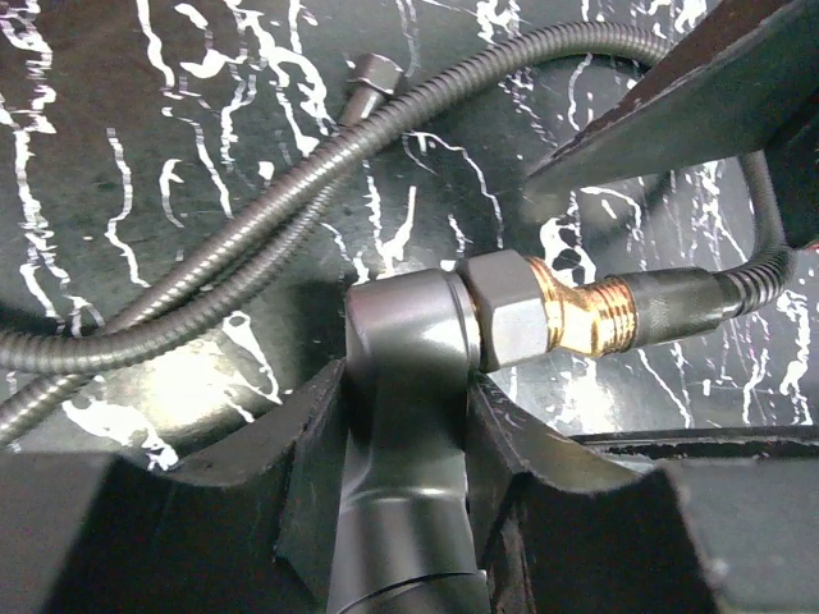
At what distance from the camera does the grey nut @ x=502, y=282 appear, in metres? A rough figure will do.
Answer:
Close to 0.12 m.
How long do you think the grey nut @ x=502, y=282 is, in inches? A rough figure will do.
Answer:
It's 1 in long.
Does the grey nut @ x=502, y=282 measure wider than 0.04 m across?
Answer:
no
